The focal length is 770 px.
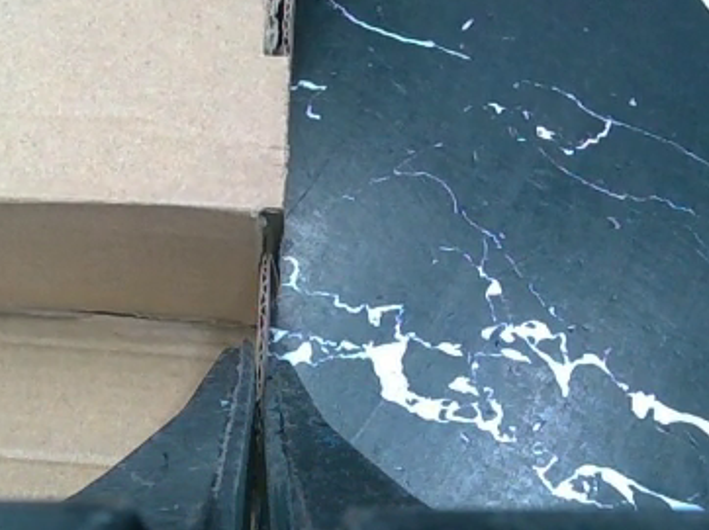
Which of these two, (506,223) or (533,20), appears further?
(533,20)

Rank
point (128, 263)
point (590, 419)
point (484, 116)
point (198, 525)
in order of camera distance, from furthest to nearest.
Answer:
point (484, 116) > point (590, 419) > point (128, 263) > point (198, 525)

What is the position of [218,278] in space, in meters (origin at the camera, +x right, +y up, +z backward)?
(-0.027, -0.003, -0.149)

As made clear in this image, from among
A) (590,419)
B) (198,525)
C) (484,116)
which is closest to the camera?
(198,525)

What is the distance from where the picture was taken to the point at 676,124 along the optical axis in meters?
0.20

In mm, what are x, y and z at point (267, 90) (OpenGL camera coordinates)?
(-15, 30, -133)

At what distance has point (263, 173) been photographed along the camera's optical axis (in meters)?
0.13

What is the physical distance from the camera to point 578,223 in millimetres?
191

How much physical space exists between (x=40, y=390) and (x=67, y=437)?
0.01m

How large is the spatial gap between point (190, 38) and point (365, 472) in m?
0.09

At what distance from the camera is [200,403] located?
113 millimetres

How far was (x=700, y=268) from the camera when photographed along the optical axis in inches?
7.50

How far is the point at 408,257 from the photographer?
183 mm

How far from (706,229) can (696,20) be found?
2.43 inches

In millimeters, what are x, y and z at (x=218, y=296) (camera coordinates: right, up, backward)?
(-28, -6, -156)

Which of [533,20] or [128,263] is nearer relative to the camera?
[128,263]

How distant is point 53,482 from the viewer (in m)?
0.15

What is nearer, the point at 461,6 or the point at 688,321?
the point at 688,321

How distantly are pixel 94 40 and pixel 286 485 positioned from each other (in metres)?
0.09

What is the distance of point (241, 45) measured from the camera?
136 millimetres

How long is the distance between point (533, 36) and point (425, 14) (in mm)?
29

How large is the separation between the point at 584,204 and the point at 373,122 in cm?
5.5

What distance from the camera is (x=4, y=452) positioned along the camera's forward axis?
0.15 meters
